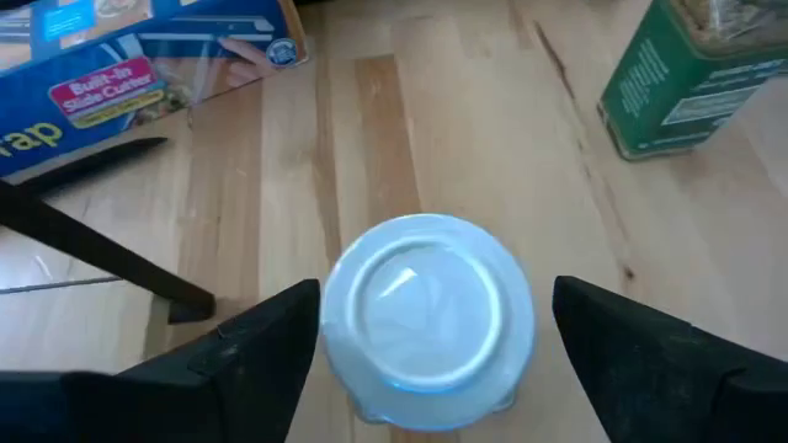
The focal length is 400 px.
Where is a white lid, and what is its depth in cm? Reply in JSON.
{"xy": [429, 313], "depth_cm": 8.3}
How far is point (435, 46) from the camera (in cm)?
26.0
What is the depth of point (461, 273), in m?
0.085
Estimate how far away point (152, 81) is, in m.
0.231
